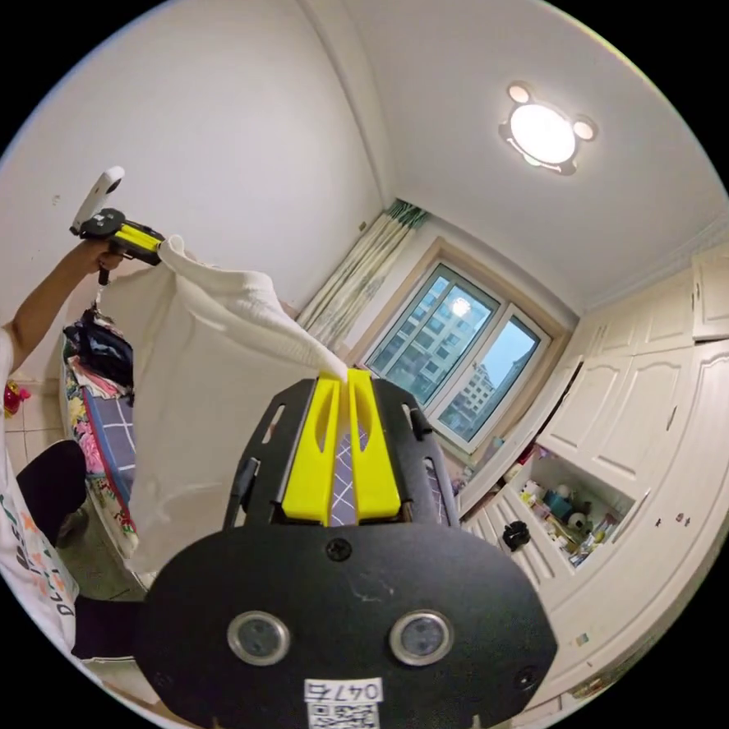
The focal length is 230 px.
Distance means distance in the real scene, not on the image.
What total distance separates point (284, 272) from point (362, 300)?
826 mm

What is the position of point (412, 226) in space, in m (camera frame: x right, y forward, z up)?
(0.543, 2.254, 1.513)

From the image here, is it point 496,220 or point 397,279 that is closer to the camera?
point 496,220

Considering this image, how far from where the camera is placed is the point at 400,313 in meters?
2.501

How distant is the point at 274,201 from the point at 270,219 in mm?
129

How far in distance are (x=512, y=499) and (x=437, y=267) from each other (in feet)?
7.901

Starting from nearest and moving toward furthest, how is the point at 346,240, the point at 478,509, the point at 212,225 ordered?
1. the point at 212,225
2. the point at 478,509
3. the point at 346,240

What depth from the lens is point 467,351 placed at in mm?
2346

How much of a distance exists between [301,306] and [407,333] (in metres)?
1.191

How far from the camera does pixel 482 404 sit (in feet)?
7.352

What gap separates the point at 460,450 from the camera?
217.5 centimetres

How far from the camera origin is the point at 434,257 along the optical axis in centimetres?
232.6

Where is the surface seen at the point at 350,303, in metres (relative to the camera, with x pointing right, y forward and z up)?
(-0.137, 2.271, 0.613)

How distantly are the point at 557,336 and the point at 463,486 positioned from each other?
1857mm

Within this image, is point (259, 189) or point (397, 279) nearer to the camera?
point (259, 189)

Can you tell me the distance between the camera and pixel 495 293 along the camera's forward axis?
2313mm

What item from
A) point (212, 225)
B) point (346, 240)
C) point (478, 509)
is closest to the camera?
point (212, 225)

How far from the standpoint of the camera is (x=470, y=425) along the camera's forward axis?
7.384 feet

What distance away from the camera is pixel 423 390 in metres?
2.455

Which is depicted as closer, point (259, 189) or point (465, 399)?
point (259, 189)

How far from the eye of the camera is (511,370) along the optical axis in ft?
7.224

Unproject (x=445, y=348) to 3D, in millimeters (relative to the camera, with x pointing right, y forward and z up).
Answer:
(885, 2444, 175)

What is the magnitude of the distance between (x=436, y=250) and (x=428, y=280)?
0.369 meters
